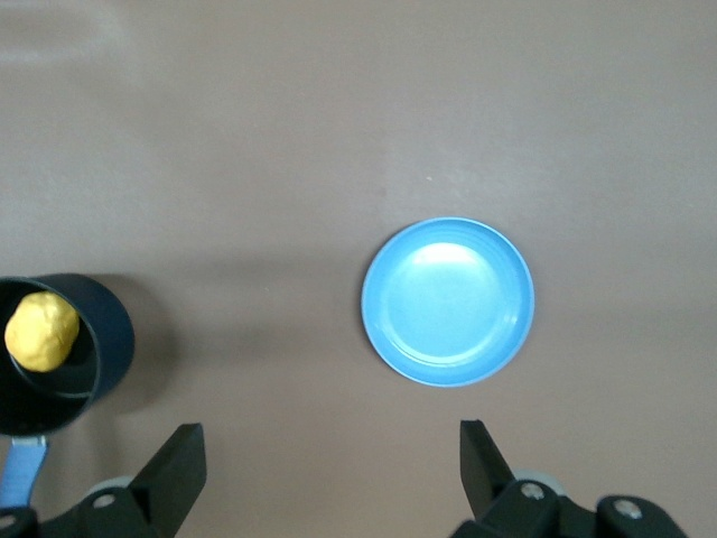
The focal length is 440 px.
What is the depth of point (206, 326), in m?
0.52
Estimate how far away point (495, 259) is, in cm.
50.5
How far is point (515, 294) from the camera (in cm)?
50.6
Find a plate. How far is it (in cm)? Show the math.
Location: (449, 294)
Edge pixels: (362, 302), (533, 302)
Size in pixels = 533 − 362 = 171 px
True size ≈ 19.8 cm
Depth = focal length × true size / size in pixels = 440 × 19.8 / 171 = 50.9 cm
